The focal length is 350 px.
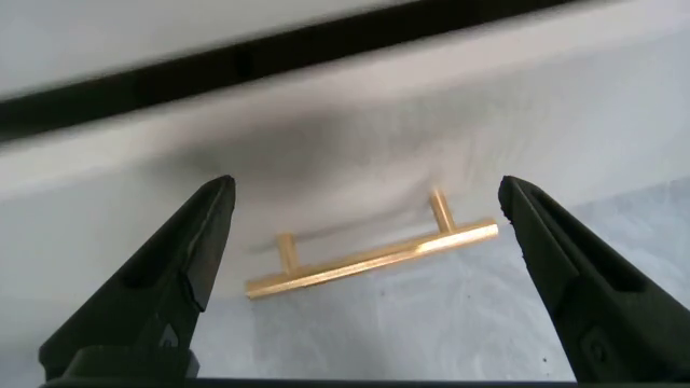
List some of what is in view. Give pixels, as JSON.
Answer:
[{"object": "handle", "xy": [371, 259]}]

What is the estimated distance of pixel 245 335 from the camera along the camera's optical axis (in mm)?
666

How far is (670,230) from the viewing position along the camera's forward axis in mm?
633

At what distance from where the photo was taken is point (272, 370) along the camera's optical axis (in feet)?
2.092

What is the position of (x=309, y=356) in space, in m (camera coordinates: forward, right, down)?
(0.629, -0.061, 0.288)

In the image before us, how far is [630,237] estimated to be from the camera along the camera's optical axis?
62.7 cm

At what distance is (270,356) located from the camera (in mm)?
647

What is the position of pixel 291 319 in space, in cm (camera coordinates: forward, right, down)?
(66.1, -9.8, 23.3)

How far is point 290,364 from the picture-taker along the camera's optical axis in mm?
635

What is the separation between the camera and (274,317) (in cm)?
66.2

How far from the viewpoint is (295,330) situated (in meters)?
0.649
